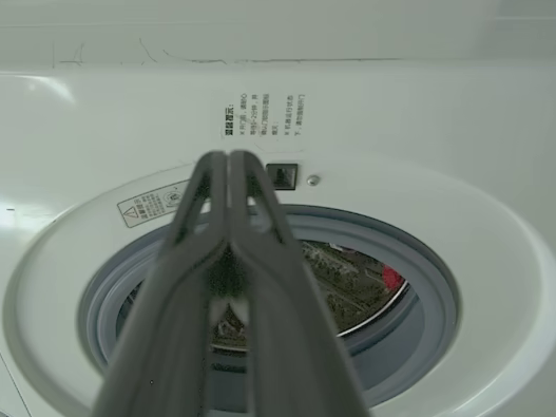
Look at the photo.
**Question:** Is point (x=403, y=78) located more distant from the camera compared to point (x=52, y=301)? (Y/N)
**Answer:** N.

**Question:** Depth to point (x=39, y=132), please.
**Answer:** 296 mm.

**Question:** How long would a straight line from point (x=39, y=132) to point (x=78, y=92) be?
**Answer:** 40 mm.

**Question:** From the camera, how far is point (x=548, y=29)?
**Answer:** 324 mm.

